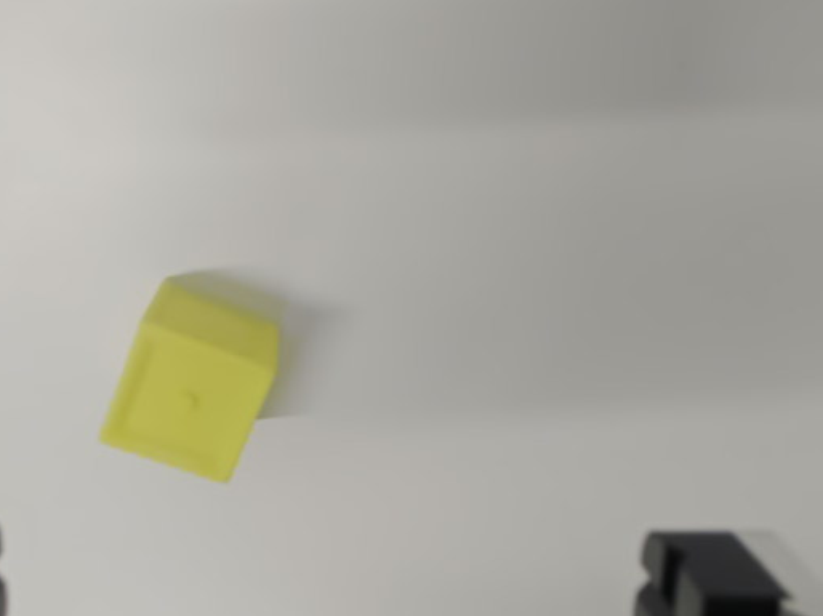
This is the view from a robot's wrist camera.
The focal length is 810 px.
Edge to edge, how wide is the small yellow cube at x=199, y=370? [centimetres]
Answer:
5.3 cm
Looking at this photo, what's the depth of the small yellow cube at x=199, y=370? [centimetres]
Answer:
30.6 cm
